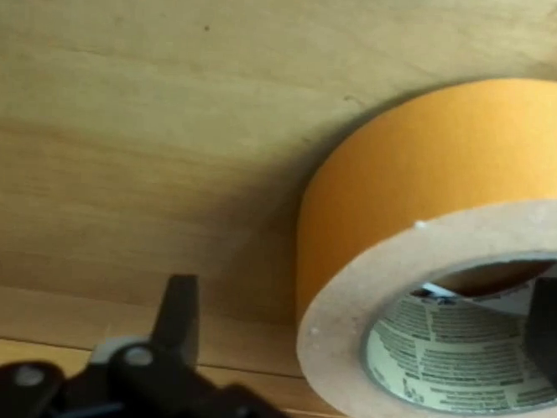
Prompt: Is the yellow tape roll near (x=483, y=150) less than 30 cm from the camera? Return a boolean.
Response: True

Prompt: How far does the point at (x=282, y=310) lie from the point of view of this shot? Answer in centimeters.
Response: That's 26.0 cm.

Prompt: I'm trying to tell which is farther from the camera, the point at (x=241, y=412) or the point at (x=25, y=19).
Response: The point at (x=25, y=19), it's more distant.

